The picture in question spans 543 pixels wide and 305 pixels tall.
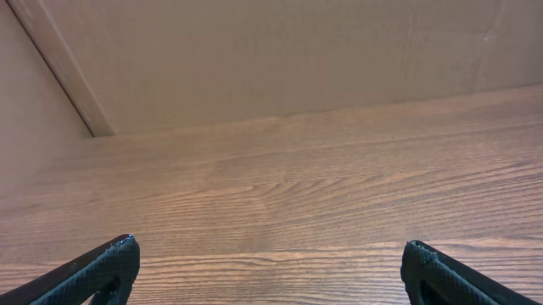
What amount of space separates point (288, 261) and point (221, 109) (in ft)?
1.338

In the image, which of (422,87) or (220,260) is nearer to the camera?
(220,260)

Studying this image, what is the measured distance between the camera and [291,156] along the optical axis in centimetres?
46.3

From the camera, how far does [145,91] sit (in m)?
0.598

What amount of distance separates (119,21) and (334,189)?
500 mm

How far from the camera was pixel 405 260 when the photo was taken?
0.095 meters

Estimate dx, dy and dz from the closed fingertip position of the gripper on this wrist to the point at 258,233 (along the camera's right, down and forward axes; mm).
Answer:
(-15, 62, 232)

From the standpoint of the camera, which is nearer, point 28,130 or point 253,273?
point 253,273

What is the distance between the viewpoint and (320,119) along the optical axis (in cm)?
57.1

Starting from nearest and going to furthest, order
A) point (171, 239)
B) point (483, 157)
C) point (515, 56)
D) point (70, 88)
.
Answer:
point (171, 239) < point (483, 157) < point (515, 56) < point (70, 88)

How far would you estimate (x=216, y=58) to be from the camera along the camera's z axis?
0.548 metres

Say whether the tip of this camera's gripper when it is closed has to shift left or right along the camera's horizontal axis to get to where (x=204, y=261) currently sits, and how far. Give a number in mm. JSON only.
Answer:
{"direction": "left", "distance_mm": 74}

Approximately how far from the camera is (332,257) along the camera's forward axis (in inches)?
11.12

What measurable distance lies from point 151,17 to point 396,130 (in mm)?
493

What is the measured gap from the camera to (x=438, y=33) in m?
0.507

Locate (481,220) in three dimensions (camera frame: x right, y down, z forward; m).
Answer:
(0.224, 0.072, 0.292)

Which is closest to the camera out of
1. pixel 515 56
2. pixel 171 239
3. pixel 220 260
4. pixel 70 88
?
pixel 220 260

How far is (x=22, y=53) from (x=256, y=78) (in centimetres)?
47.5

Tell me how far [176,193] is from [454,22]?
0.569 meters

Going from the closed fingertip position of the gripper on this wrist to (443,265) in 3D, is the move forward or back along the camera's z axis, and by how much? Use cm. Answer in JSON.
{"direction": "back", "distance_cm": 2.1}

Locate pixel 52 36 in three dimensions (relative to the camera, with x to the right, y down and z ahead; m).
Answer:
(-0.437, -0.233, 0.542)

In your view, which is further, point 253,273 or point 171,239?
point 171,239

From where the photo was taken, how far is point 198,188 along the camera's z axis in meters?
0.426

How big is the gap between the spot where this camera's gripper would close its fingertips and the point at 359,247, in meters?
0.223

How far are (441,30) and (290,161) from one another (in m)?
0.375

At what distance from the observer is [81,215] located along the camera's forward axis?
0.410 m

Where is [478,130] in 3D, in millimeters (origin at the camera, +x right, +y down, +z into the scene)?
(334, -38, 443)
